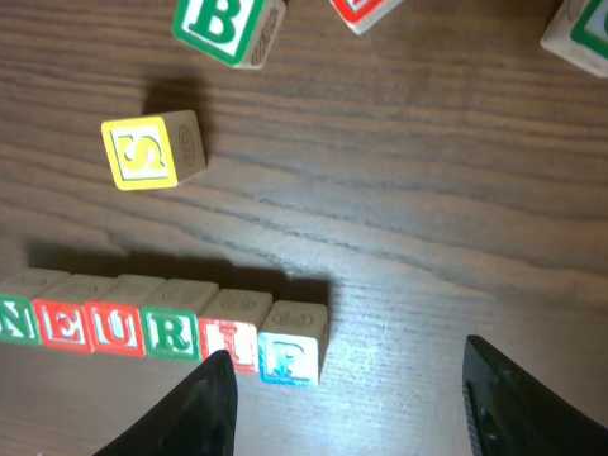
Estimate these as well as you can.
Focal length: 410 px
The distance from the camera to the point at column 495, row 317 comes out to 20.4 cm.
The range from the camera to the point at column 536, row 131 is 17.1 cm.
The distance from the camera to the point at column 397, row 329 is 21.9 cm.
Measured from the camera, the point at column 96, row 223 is 23.5 cm away.
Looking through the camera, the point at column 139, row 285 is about 23.2 cm away.
